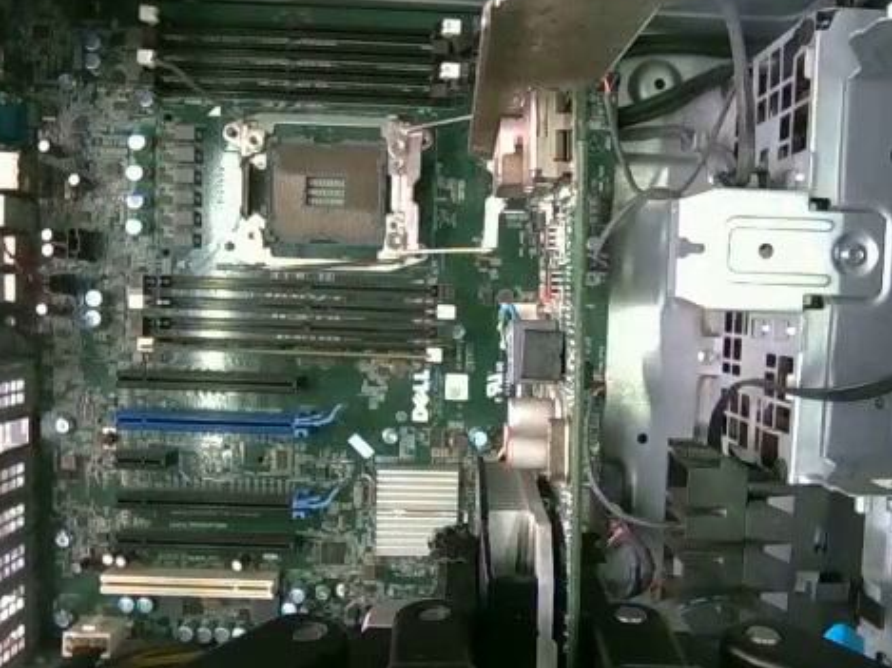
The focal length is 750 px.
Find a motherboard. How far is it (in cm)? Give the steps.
Position in the image: (309, 311)
Opposite edges: (31, 324), (603, 324)
Size in pixels = 603 − 31 = 572 px
Physical size ≈ 28.8 cm
Distance from the camera = focal length × physical size / size in pixels = 750 × 28.8 / 572 = 37.8 cm
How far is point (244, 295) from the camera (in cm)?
37.3
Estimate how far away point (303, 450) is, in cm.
38.0
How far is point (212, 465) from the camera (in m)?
0.38
